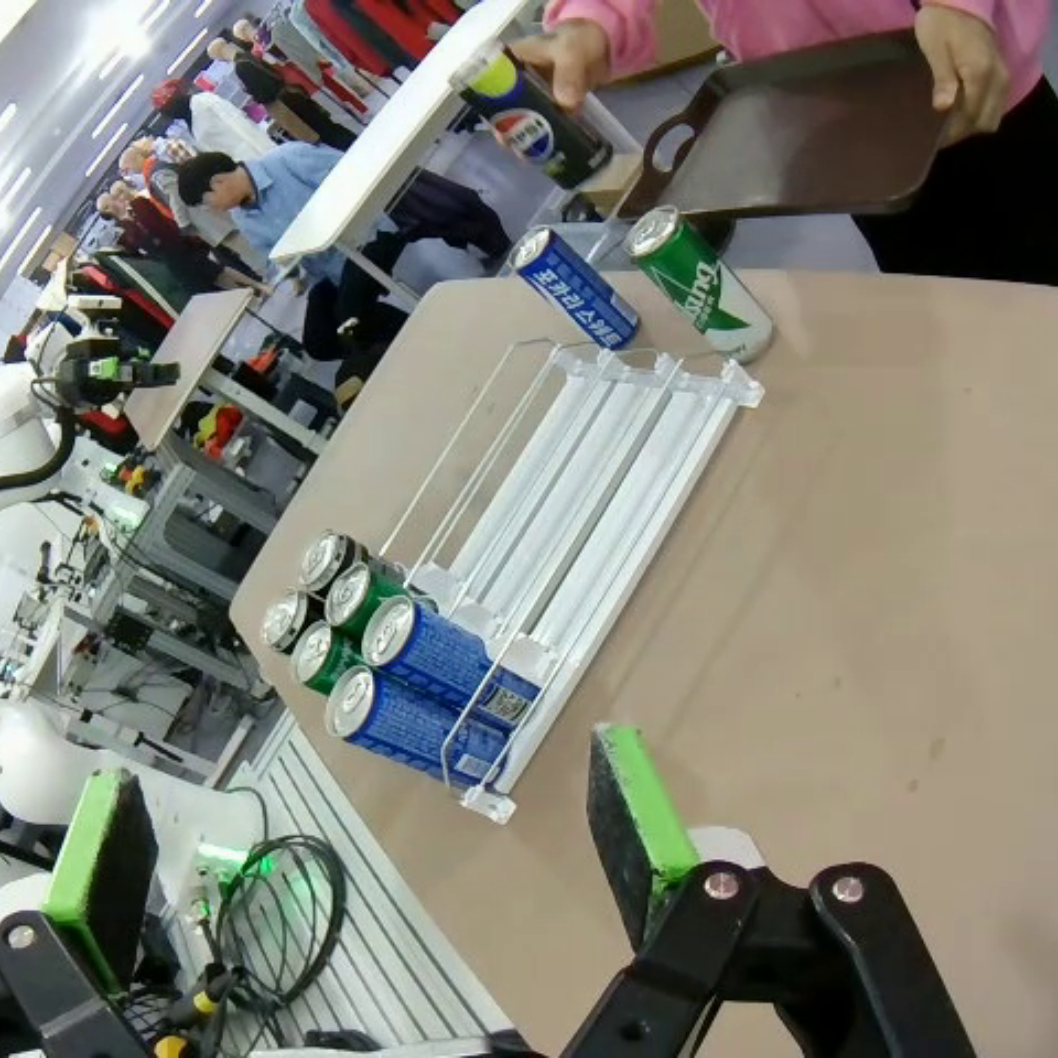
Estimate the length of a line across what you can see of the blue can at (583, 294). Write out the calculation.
Real size ~ 13.5 cm
Edges: (523, 240), (631, 338)
Apparent size = sqrt((631 - 523)**2 + (338 - 240)**2) = 146 px
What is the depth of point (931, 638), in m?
0.382
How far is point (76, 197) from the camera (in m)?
4.374
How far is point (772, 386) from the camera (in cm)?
56.0
